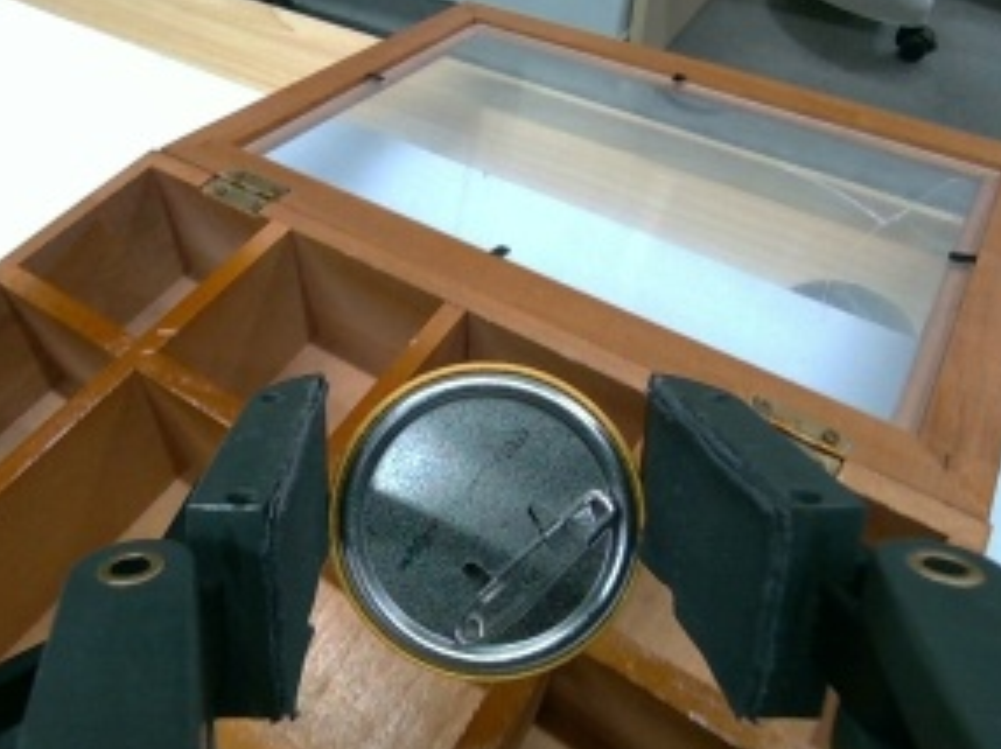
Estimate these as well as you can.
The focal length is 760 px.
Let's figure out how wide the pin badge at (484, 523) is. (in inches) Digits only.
1.5
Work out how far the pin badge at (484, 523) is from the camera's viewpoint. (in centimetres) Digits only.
9.4
